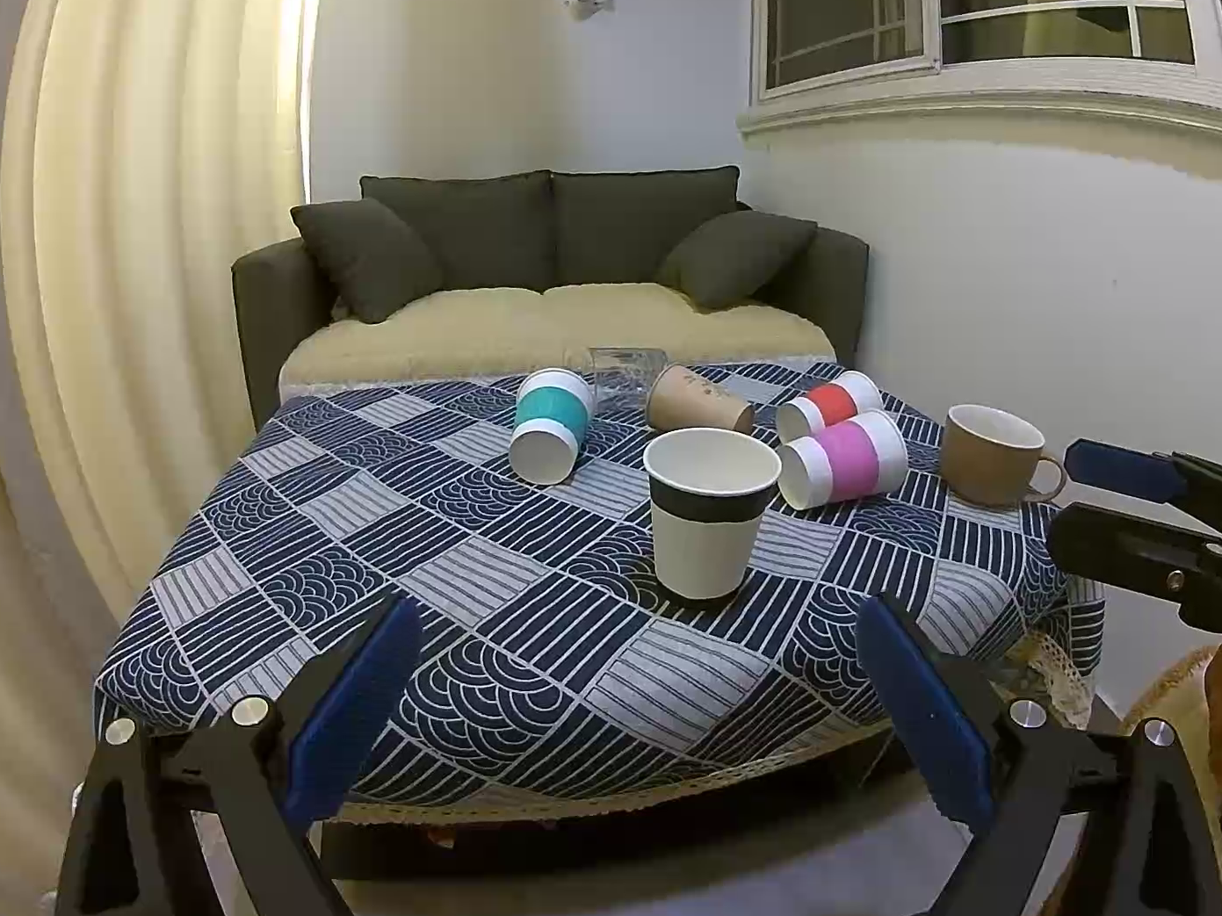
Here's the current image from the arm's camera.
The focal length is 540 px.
### Which direction, as seen by the camera, would carry the mug toward the brown cup located at <698, 399> rather than away from it: right or left?
left

### A crop window is centered on the mug. To re-center it on the teal cup located at <552, 422>, which way should it slide, left or right?
left

### Towing the banded cup located at <710, 510> and the red cup located at <830, 403> away from the lens together, is the red cup located at <830, 403> the trailing one?
no

### Which way, left or right, should the robot turn its wrist to bring the red cup located at <830, 403> to the middle of the picture?
right

